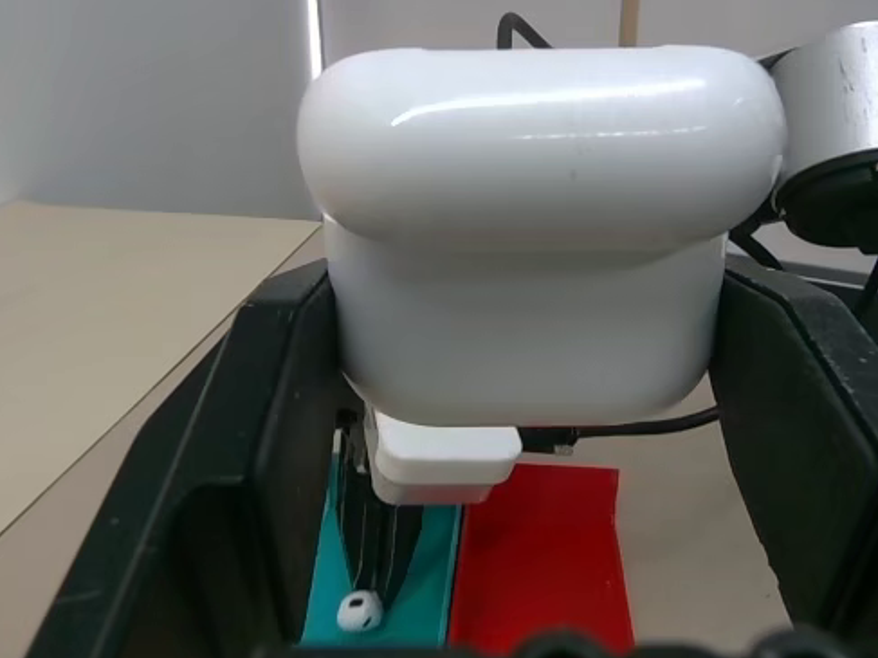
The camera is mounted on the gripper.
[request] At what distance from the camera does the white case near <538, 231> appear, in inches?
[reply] 3.0 in
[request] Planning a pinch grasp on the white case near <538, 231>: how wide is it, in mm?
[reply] 46 mm
